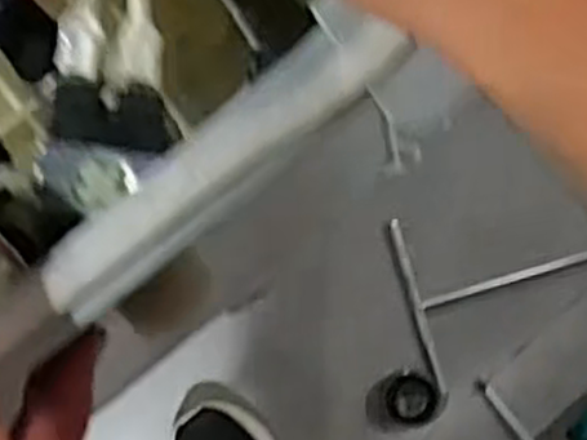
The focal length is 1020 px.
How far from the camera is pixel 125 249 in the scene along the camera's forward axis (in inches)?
8.47

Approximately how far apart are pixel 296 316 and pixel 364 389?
0.338 feet

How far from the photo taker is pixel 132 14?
0.720 feet

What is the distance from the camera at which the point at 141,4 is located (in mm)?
220

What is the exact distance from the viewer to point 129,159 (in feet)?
0.736

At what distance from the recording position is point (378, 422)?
1.031 meters

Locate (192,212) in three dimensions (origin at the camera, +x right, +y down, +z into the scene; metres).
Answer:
(-0.021, -0.001, 0.216)

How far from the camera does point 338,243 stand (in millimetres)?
1001

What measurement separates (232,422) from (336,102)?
79.9 cm

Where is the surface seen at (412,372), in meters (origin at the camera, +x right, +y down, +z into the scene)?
(0.121, 0.156, 1.022)

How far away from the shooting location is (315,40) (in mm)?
219

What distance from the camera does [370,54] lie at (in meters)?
0.216

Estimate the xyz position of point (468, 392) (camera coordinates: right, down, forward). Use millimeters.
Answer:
(180, 178, 1027)

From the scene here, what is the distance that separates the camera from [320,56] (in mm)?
218
